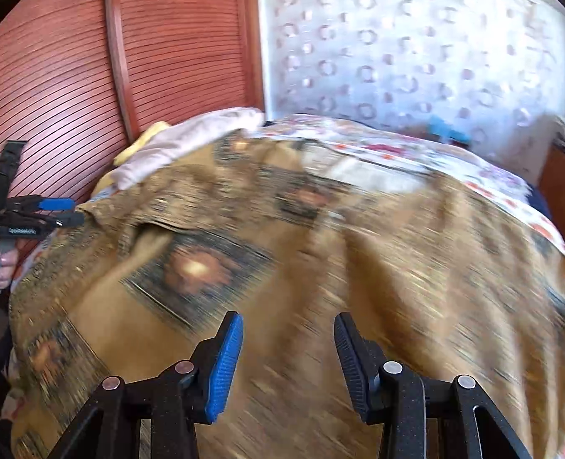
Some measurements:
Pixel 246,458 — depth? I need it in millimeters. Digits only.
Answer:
96
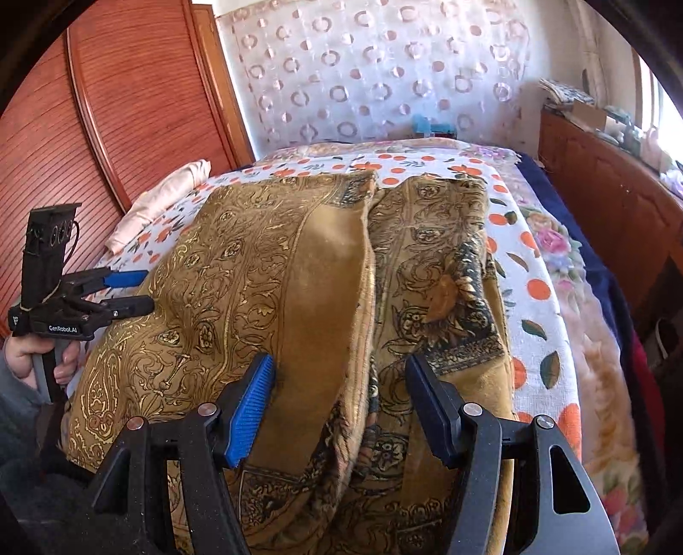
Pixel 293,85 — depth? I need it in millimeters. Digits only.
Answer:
1567
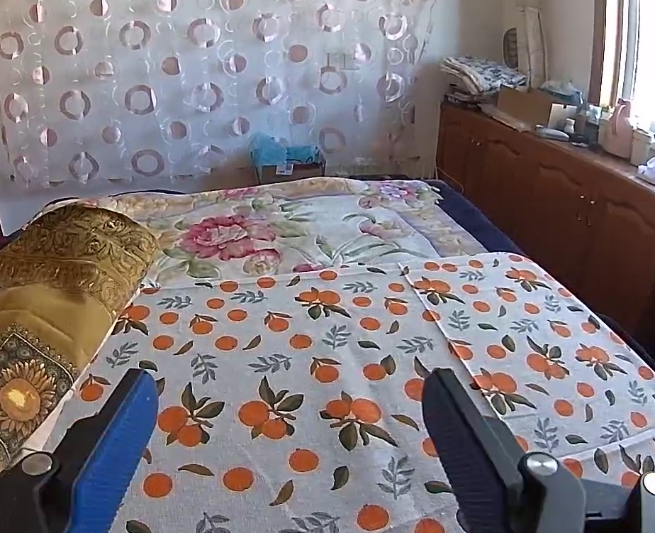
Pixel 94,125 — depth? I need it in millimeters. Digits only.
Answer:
1735
